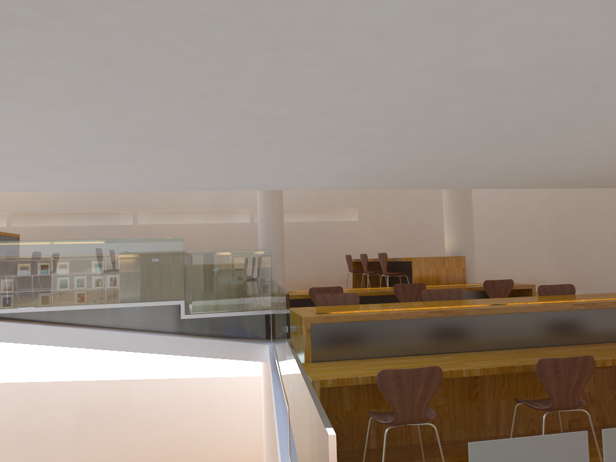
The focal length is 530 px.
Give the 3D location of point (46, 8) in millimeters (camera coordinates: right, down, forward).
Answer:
(-240, -204, 489)

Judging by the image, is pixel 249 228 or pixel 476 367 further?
pixel 249 228

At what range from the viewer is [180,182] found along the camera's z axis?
157cm

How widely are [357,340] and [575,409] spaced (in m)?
1.41

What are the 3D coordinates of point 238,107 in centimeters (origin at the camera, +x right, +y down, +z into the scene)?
(-11, -19, 83)

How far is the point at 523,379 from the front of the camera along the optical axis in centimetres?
390

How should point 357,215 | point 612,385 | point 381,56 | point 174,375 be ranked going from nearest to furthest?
point 381,56
point 612,385
point 174,375
point 357,215

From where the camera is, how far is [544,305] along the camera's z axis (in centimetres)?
401

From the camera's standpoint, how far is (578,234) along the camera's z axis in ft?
25.2

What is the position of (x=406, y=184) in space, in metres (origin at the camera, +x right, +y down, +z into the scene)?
(0.32, -0.15, 1.76)

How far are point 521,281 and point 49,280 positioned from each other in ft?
23.8

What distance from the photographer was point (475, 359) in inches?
142

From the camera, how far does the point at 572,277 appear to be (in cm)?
782

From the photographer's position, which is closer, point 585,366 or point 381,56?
point 381,56

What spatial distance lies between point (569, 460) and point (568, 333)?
7.89 feet

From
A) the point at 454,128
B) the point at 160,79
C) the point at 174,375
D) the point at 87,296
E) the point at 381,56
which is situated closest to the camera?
the point at 381,56

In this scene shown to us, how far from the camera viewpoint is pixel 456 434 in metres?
3.79

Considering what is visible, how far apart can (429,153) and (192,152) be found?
1.77 feet

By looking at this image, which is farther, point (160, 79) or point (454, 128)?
point (454, 128)

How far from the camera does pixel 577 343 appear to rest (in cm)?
406

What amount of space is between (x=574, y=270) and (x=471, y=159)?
24.1 feet

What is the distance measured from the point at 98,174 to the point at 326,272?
30.8ft

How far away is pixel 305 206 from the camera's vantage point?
1068 centimetres
